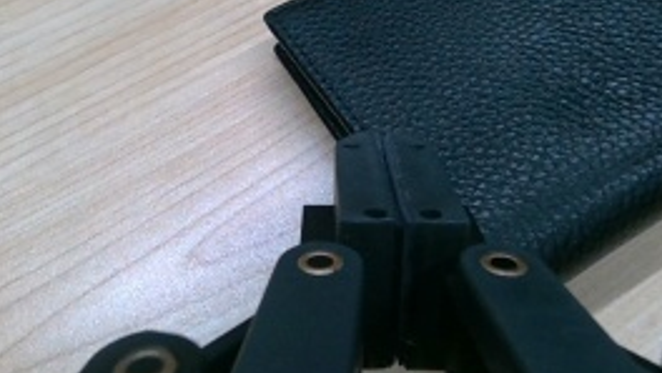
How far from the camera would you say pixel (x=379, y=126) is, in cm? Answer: 10.9 cm, roughly.
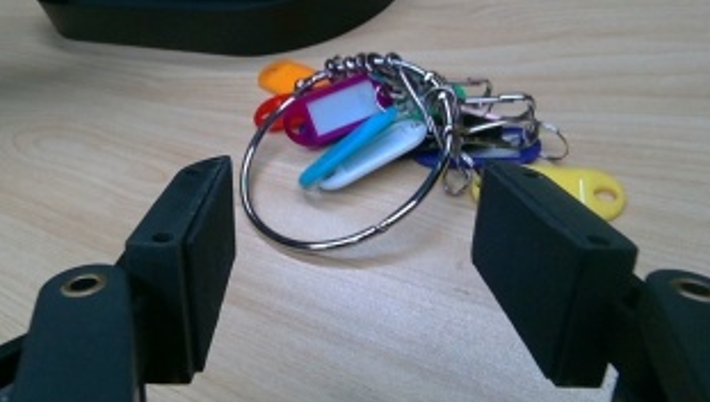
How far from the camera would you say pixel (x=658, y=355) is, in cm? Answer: 6.4 cm, roughly.
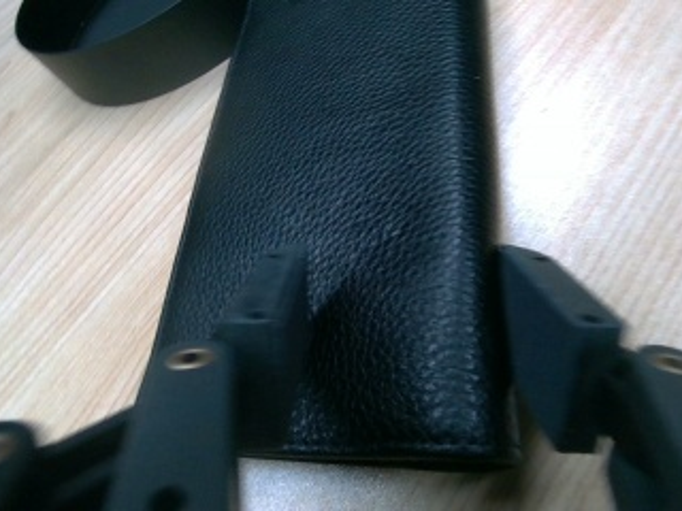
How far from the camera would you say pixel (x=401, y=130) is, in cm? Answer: 11.6 cm, roughly.
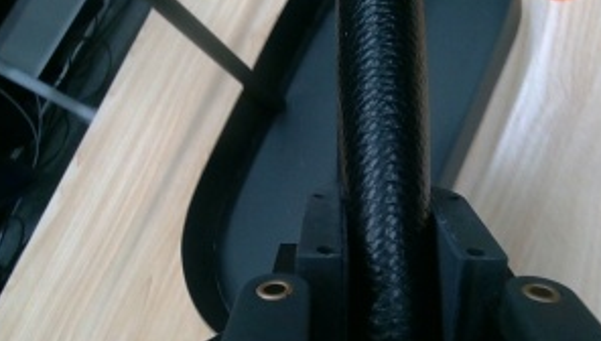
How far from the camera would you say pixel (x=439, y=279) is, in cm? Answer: 8.5 cm, roughly.
